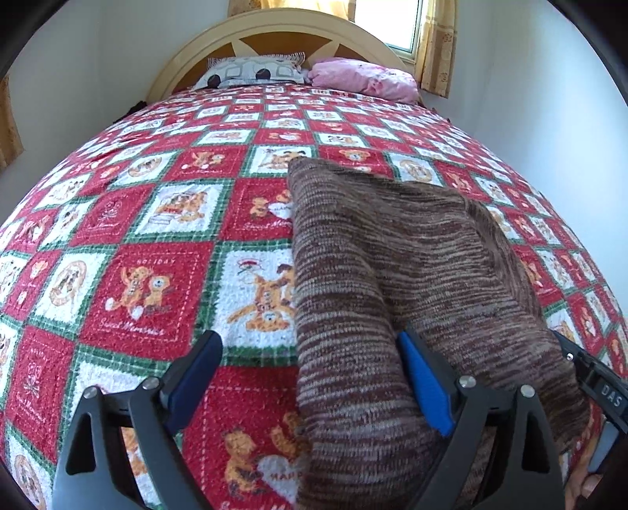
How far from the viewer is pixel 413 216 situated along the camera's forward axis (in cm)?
17.1

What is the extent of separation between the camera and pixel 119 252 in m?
0.16

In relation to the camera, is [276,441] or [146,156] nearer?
[276,441]

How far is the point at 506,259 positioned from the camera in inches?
6.33

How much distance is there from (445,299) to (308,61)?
157.0cm

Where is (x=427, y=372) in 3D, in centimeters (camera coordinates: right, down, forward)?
(4.6, 4.0, 7.7)

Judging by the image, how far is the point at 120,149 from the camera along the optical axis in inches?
13.07

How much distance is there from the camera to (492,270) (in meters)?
0.15

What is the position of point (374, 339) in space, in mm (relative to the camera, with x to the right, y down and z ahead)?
(29, 31, 98)

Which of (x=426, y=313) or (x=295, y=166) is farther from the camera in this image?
(x=295, y=166)

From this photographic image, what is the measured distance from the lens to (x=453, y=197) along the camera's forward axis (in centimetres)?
18.3

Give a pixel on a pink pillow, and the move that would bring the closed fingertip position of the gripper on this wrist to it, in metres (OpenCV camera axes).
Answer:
(364, 79), offset (0.286, -0.960, 0.755)

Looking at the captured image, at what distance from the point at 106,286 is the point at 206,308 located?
0.09 m

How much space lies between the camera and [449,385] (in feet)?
0.22

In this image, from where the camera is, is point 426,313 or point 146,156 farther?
point 146,156

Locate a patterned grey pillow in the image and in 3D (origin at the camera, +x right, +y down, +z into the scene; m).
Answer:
(251, 72), at (-0.283, -1.007, 0.912)

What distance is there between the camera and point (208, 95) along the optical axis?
750 mm

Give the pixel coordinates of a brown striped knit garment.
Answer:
[393,274]

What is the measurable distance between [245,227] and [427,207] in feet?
0.49

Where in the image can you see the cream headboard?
[274, 27]

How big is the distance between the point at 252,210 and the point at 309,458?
0.623 feet
